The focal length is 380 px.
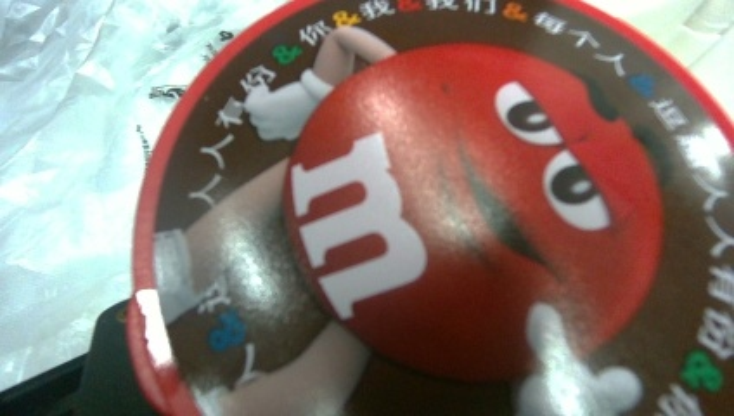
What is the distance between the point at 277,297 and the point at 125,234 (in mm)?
187

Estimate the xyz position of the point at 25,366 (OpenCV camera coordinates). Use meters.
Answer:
(-0.118, 0.055, 0.130)

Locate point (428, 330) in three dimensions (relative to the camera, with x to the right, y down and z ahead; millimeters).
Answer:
(6, 11, 33)

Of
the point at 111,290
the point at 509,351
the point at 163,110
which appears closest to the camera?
the point at 509,351

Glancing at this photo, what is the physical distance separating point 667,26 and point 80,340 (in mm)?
299

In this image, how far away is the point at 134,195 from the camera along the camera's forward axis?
19.3 centimetres

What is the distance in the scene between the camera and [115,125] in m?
0.20

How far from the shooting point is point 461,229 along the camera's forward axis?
0.116 feet

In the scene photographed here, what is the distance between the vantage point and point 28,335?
0.13m

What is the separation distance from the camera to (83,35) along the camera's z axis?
20.6cm

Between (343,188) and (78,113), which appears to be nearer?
(343,188)

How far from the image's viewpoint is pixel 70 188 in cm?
17.0

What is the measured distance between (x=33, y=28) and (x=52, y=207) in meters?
0.14

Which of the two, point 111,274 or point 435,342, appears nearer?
point 435,342

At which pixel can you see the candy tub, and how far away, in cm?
[416,215], 3.6 cm

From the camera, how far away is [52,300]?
5.51 inches

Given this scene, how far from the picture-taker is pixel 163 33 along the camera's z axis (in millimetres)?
221
